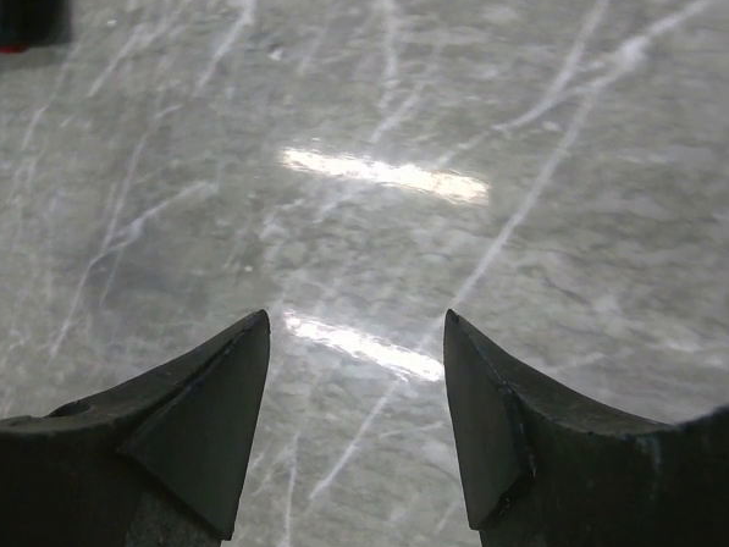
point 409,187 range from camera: 0.311 m
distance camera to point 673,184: 0.252 m
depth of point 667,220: 0.254 m
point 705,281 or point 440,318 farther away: point 440,318
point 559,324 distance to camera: 0.279 m
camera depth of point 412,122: 0.309 m
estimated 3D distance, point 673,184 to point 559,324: 0.097 m
